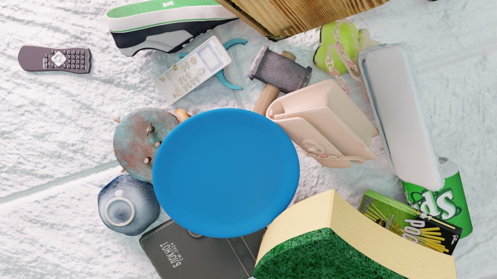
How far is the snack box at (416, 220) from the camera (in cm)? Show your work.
Edge pixels: (360, 202), (457, 243)
Physical size ≈ 17.1 cm
Size in pixels = sqrt((457 - 360)^2 + (243 - 202)^2) = 105 px
Focal length ≈ 360 px
Distance = focal length * physical size / size in pixels = 360 * 17.1 / 105 = 58.6 cm
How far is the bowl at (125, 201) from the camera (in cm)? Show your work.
Edge pixels: (98, 205), (159, 205)
Physical size ≈ 10.6 cm
Size in pixels = 159 - 98 = 61 px
Distance = focal length * physical size / size in pixels = 360 * 10.6 / 61 = 62.6 cm
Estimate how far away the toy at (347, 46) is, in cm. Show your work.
Edge pixels: (319, 44), (380, 44)
Physical size ≈ 10.2 cm
Size in pixels = 380 - 319 = 61 px
Distance = focal length * physical size / size in pixels = 360 * 10.2 / 61 = 60.2 cm
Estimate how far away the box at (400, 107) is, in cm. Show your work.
Edge pixels: (382, 44), (420, 186)
Physical size ≈ 21.8 cm
Size in pixels = sqrt((420 - 382)^2 + (186 - 44)^2) = 147 px
Distance = focal length * physical size / size in pixels = 360 * 21.8 / 147 = 53.4 cm
